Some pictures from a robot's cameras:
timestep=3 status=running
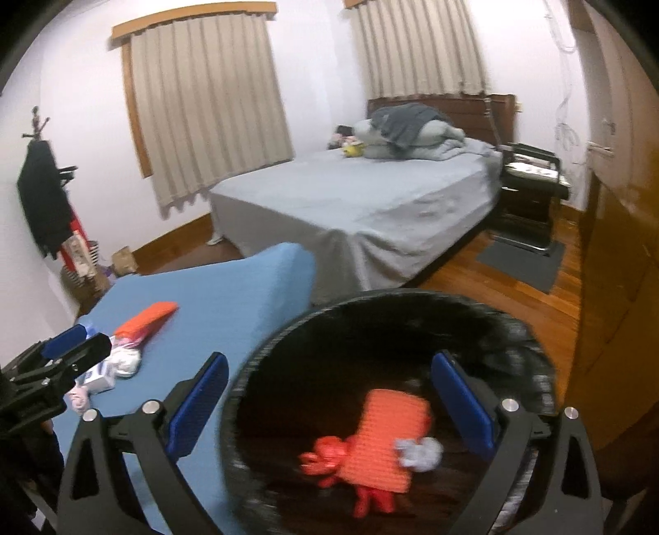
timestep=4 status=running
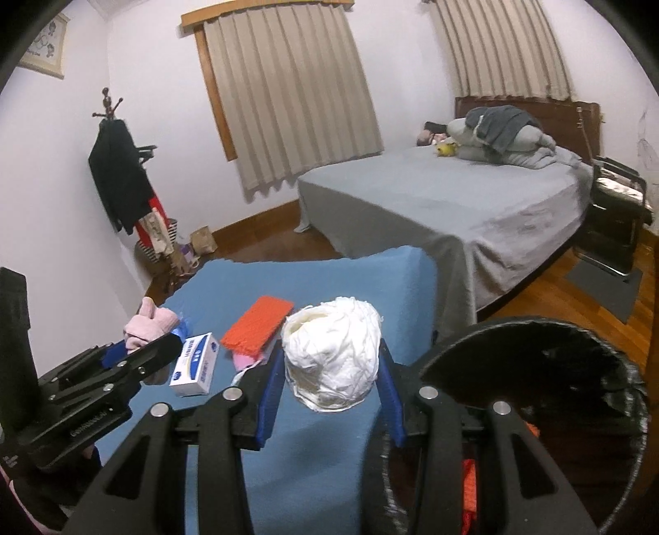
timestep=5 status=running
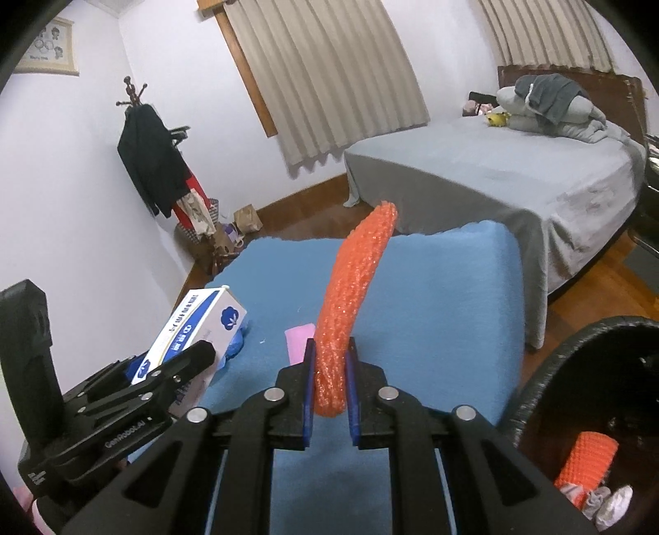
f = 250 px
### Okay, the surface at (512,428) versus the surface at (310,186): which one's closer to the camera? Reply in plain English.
Comparing the surface at (512,428) with the surface at (310,186), the nearer to the camera is the surface at (512,428).

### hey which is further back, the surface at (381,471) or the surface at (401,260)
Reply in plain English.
Between the surface at (381,471) and the surface at (401,260), the object deeper in the scene is the surface at (401,260).

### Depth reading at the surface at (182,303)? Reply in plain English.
From where the picture was taken, the surface at (182,303) is about 18.9 cm away.

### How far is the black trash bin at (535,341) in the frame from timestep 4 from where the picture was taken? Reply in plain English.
The black trash bin at (535,341) in the frame from timestep 4 lies at roughly 24.9 cm from the camera.

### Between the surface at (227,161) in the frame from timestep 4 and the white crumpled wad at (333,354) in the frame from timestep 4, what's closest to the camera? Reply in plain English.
Of the surface at (227,161) in the frame from timestep 4 and the white crumpled wad at (333,354) in the frame from timestep 4, nearest the camera position is the white crumpled wad at (333,354) in the frame from timestep 4.

